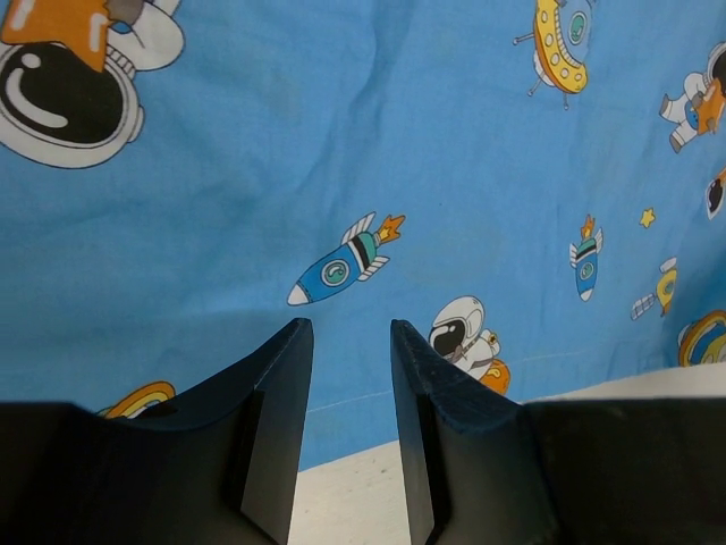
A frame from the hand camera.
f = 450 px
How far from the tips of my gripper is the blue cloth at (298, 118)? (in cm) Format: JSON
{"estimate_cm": 7.5}

